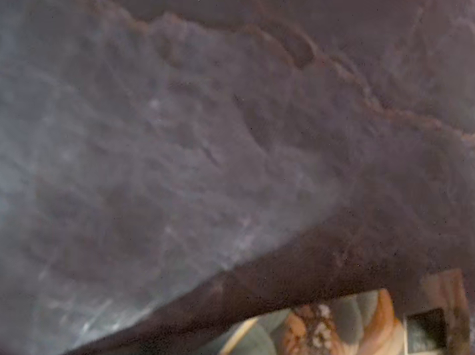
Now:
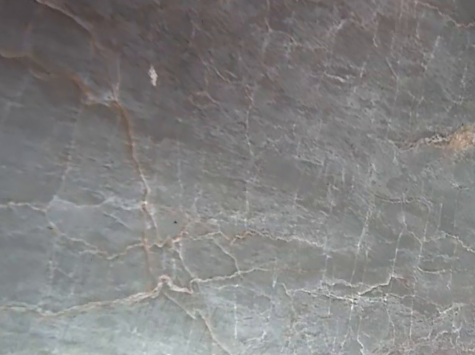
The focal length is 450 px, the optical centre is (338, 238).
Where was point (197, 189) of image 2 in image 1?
out of view
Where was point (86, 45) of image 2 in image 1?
out of view
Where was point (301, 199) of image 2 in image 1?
out of view
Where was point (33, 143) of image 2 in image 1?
out of view
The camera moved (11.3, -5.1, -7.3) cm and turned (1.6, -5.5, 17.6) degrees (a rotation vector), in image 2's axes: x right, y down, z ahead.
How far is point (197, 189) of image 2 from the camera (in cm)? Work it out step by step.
Same point in image 1: out of view, so can't triangulate
Depth ≈ 17.5 cm
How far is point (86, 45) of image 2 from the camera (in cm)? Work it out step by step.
Same point in image 1: out of view, so can't triangulate
Depth ≈ 15.0 cm
